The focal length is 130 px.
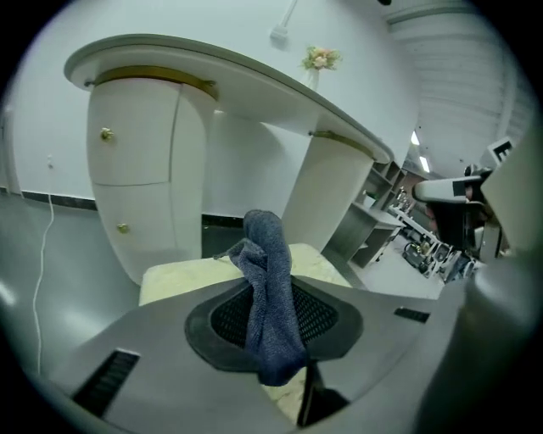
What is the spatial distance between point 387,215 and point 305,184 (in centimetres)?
139.5

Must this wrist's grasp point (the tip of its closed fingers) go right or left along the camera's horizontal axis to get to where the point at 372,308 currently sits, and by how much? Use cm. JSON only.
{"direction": "right", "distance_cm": 4.3}

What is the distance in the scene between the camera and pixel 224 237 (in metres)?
0.843

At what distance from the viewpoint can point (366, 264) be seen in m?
1.390

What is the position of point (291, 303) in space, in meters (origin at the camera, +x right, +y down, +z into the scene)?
(0.015, 0.065, 0.082)

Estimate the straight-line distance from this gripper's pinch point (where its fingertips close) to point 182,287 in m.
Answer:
0.134

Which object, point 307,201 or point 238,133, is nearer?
point 307,201

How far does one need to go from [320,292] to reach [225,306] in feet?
0.192

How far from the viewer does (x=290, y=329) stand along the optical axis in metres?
0.073

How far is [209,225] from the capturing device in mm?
882

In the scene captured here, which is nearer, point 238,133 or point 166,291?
point 166,291

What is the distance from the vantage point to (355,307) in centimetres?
5.1

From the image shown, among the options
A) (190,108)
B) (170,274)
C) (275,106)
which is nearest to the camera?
(170,274)

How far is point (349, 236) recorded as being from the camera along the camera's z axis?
107.2 cm

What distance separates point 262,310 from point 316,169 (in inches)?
19.52

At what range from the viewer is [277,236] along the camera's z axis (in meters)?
0.105

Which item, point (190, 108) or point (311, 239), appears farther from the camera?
point (311, 239)

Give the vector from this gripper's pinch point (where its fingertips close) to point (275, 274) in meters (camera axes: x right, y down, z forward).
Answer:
(-0.005, -0.009, -0.019)

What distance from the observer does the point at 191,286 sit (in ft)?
0.465

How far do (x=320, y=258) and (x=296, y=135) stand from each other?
2.545 ft

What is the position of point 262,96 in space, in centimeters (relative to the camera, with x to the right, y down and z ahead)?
(-2.1, -31.0, 26.0)

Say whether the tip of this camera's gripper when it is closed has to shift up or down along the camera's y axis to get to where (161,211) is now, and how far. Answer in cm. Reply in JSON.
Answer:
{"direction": "up", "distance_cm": 6.5}

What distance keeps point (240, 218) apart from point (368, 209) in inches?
44.47

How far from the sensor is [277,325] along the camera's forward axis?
7.7 centimetres

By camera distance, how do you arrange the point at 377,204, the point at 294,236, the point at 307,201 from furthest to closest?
the point at 377,204 > the point at 294,236 > the point at 307,201

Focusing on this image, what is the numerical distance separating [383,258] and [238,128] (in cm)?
279.3

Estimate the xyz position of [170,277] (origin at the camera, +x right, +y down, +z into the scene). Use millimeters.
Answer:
(-142, 88, 143)
